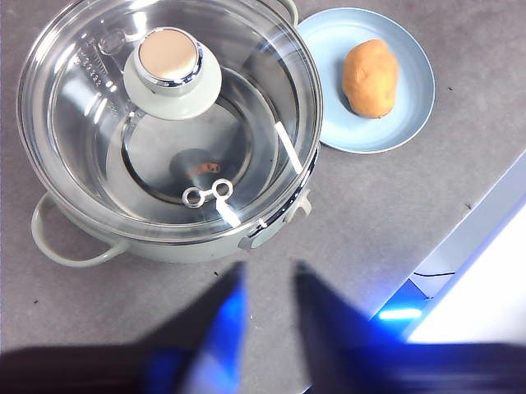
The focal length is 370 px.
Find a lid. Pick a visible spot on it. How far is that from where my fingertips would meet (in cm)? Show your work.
Where the fingertips would meet: pixel (268, 272), depth: about 13.3 cm
Lid: pixel (149, 176), depth: about 40.5 cm
Ahead = object depth - fingertip depth = 40.5 - 13.3 = 27.2 cm
Right of the fingertips: about -13.0 cm
Down from the fingertips: about -4.9 cm
Straight-line distance = sqrt(ahead^2 + right^2 + down^2) = sqrt(27.2^2 + (-13.0)^2 + (-4.9)^2) = 30.5 cm
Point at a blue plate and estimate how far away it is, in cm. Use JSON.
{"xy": [334, 30], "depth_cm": 50.1}
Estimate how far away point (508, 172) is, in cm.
48.9
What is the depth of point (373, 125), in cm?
47.8
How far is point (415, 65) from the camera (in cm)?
50.0
